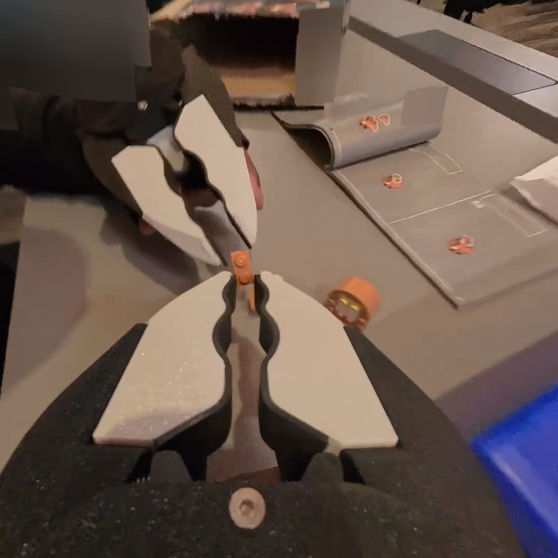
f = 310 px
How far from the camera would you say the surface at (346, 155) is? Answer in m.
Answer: 0.327
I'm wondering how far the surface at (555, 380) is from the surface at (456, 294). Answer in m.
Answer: 0.075
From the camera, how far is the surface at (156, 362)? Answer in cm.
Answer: 7.7
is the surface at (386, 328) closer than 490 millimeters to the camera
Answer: yes
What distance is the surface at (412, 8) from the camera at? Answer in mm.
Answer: 704
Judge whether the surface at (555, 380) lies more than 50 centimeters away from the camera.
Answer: no
